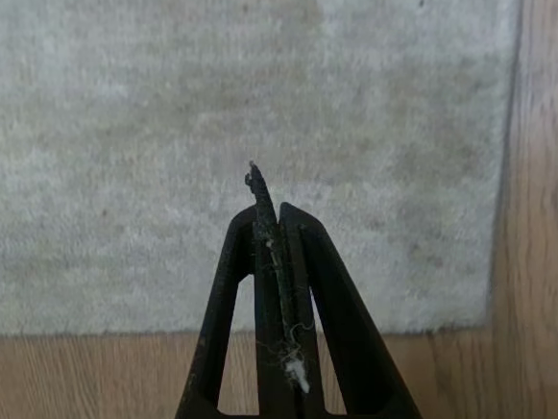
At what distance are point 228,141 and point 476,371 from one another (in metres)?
0.315

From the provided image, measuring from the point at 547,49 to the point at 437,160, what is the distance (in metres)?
0.126

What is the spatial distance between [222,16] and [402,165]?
197 mm

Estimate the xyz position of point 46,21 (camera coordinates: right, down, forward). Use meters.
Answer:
(-0.190, -0.153, 0.507)

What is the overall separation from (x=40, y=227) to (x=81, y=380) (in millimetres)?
150

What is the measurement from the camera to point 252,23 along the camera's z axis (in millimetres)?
521

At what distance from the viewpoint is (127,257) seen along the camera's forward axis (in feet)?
1.782

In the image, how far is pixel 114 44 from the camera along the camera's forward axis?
0.515 meters

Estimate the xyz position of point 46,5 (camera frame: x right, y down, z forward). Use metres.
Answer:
(-0.189, -0.165, 0.505)

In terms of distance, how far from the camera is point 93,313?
0.549m

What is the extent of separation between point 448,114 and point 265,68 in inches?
6.32

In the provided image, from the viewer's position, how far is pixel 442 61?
54.2 centimetres

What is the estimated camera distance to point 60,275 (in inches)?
21.26

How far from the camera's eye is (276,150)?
0.540 metres

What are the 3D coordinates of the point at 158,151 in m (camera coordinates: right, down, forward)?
(-0.103, -0.049, 0.532)

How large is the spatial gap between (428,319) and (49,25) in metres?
0.416

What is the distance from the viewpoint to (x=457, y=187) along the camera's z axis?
22.29 inches

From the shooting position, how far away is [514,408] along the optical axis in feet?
1.985
